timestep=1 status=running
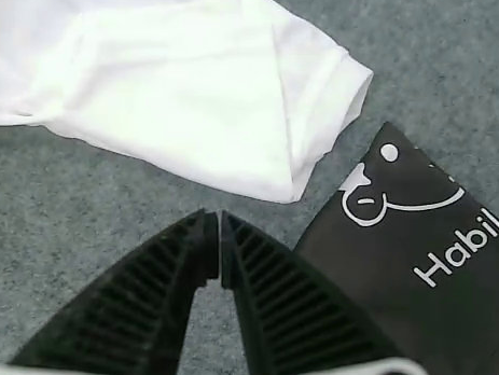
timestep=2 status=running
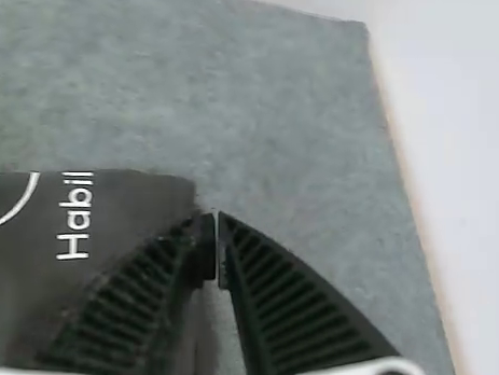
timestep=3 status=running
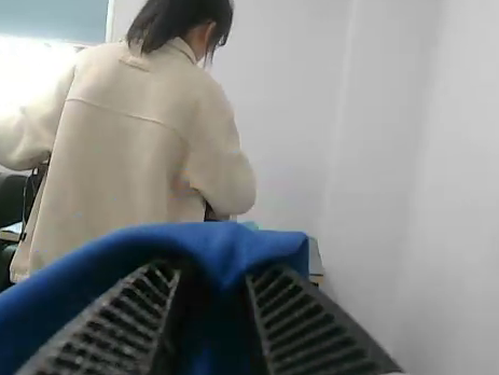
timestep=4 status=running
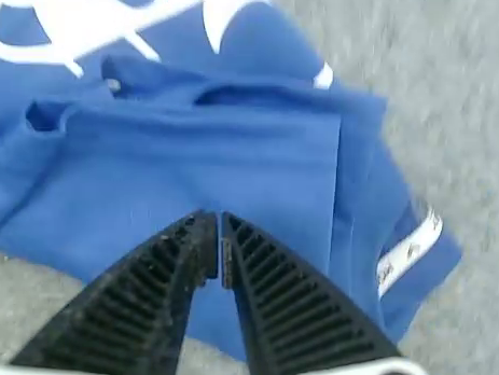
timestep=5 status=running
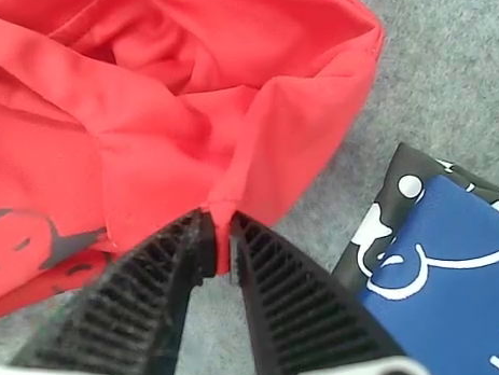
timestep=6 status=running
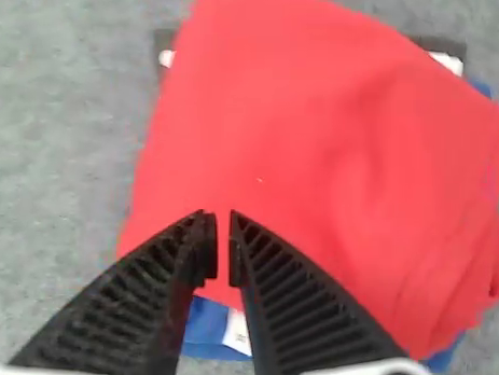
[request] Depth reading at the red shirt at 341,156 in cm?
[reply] About 21.3 centimeters.
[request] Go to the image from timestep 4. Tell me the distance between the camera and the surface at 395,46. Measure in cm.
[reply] About 19.6 centimeters.
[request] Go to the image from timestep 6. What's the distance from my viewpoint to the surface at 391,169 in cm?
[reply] 21.1 centimeters, roughly.
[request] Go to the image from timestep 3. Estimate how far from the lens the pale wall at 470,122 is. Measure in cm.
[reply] It's about 132.3 centimeters away.
